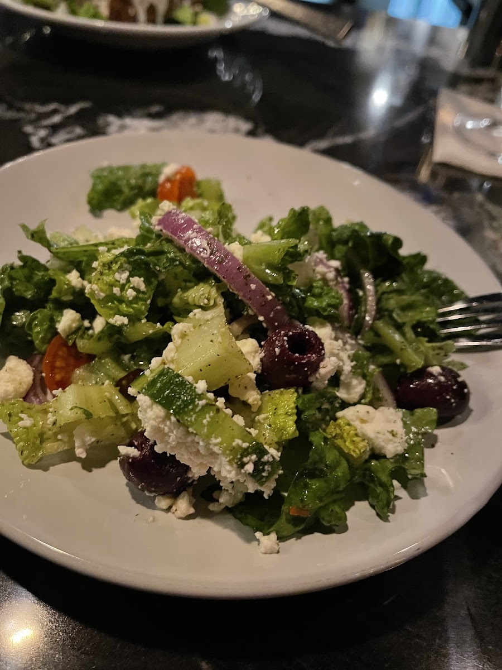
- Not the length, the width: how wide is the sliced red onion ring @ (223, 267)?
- about 0.8 cm
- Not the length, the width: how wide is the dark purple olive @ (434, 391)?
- about 1.7 cm
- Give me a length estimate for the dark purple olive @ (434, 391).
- about 2.4 cm
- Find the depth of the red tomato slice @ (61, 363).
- about 24.0 cm
